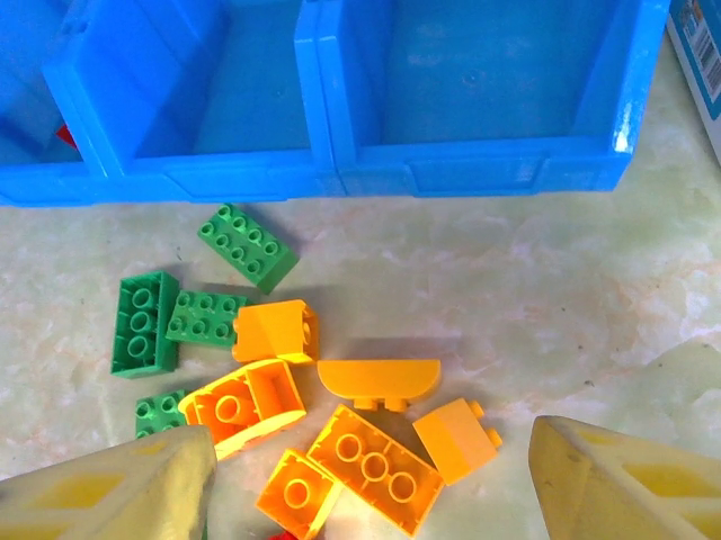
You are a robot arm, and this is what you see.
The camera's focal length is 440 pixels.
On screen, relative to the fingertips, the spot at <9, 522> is lower.
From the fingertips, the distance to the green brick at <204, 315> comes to 20 centimeters.
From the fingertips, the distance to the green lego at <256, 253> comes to 20 centimeters.
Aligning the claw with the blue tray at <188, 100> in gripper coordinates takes 14 centimeters left and 5 centimeters up.
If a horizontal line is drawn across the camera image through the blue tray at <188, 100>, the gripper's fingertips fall below it.
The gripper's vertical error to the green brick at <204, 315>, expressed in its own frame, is 7 centimeters down.
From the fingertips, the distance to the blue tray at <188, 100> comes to 33 centimeters.
